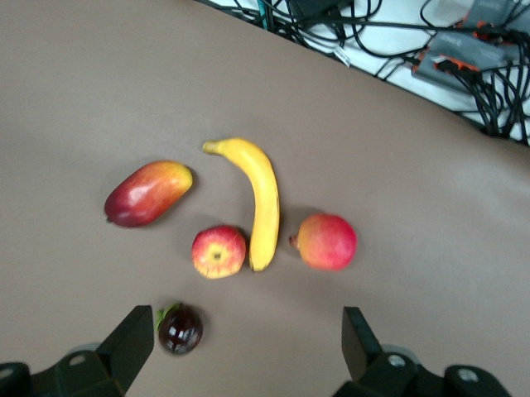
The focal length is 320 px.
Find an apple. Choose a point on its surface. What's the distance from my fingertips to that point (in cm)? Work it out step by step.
Where the fingertips would meet: pixel (247, 323), depth ≈ 16.4 cm
Apple: pixel (219, 246), depth ≈ 39.7 cm
Forward = object depth - fingertip depth = 39.7 - 16.4 = 23.3 cm
Right of the fingertips ≈ -4.9 cm
Down from the fingertips ≈ -0.8 cm
Straight-line distance = sqrt(forward^2 + right^2 + down^2) = sqrt(23.3^2 + (-4.9)^2 + (-0.8)^2) = 23.8 cm
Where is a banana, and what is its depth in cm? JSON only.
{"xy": [242, 152], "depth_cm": 42.3}
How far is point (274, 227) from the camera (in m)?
0.426
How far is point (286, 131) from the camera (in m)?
0.454
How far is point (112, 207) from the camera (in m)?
0.405
